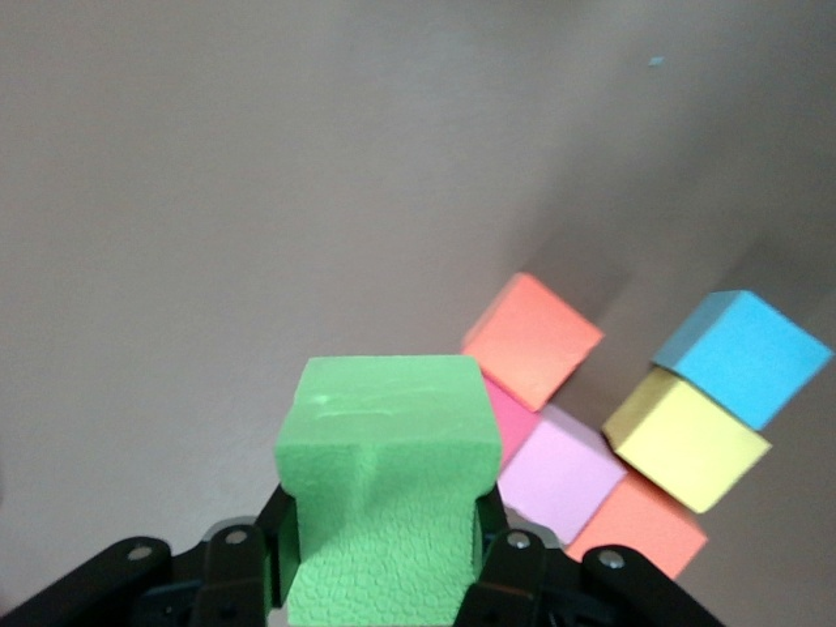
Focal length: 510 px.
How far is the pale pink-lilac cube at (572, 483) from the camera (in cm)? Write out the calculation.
True span ≈ 5.8 cm
Opposite edges: (521, 448), (601, 503)
Apparent span = √((601 - 521)² + (503 - 448)²) = 97 px
Distance = focal length · true span / apparent span = 510 · 5.8 / 97 = 30.5 cm
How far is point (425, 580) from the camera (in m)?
0.147
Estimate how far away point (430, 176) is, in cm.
35.4
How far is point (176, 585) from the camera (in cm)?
10.5
